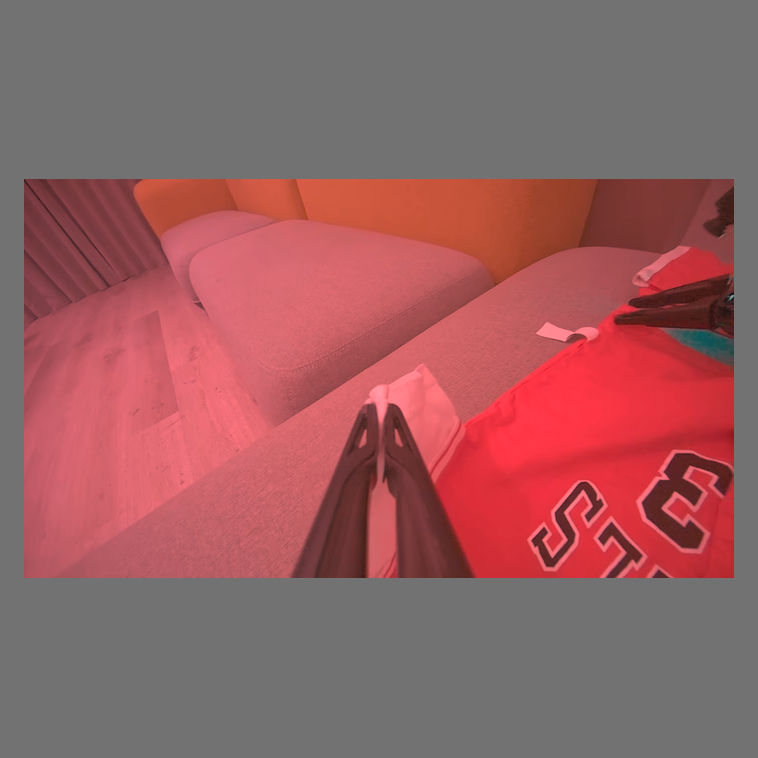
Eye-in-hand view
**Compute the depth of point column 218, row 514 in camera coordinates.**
~23.6 cm

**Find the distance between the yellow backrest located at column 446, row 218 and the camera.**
~67.4 cm

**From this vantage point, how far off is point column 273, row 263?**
~72.4 cm

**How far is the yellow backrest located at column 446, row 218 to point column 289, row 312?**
~47.2 cm

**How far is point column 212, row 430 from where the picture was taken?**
~83.7 cm

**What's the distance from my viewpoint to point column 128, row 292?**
~210.7 cm

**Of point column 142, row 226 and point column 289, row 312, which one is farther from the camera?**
Point column 142, row 226

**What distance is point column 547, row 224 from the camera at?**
~57.3 cm

